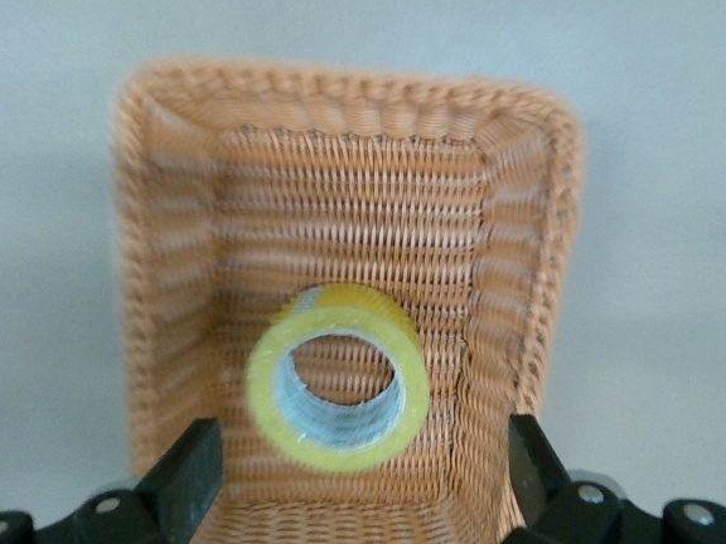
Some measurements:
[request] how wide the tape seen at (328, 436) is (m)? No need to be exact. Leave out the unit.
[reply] 0.10
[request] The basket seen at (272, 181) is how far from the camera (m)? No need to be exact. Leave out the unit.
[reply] 0.30
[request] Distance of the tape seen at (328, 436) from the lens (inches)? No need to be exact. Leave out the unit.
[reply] 12
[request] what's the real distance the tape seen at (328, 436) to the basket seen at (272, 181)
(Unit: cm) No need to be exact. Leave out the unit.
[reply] 16
